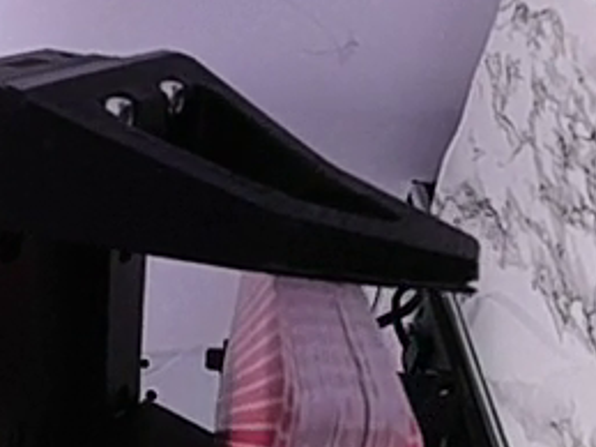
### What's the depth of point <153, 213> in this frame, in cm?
Roughly 12cm.

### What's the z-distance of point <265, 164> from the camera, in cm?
Roughly 15cm.

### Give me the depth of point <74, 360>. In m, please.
Roughly 0.16m.

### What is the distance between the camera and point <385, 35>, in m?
Roughly 0.57m.

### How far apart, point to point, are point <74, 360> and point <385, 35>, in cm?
Roughly 45cm.

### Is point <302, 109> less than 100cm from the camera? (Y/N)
Y.

